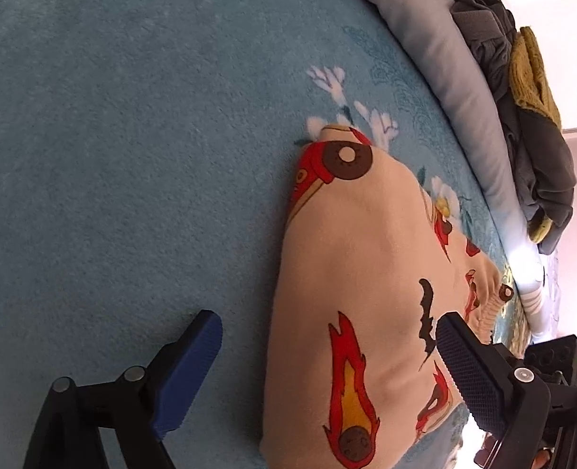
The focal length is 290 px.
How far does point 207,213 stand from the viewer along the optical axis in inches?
4.72

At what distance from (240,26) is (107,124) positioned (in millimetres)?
89

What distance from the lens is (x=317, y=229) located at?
122mm

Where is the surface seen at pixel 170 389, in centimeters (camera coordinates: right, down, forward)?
(-3.7, 4.5, 7.3)

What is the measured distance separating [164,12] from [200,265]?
12.3 cm

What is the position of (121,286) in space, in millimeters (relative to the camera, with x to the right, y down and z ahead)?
(-64, 19, 96)

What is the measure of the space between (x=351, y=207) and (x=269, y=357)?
74 millimetres

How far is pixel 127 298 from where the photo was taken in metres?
0.097

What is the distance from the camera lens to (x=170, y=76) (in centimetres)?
10.8

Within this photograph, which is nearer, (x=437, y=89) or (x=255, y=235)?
(x=255, y=235)

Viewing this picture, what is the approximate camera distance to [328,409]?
96 mm

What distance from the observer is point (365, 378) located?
4.03 inches

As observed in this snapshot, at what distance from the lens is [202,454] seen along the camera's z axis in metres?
0.104

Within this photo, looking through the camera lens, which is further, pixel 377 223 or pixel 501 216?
pixel 501 216

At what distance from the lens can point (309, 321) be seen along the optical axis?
0.110 meters

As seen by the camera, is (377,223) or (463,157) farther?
(463,157)

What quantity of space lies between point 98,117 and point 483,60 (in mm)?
406
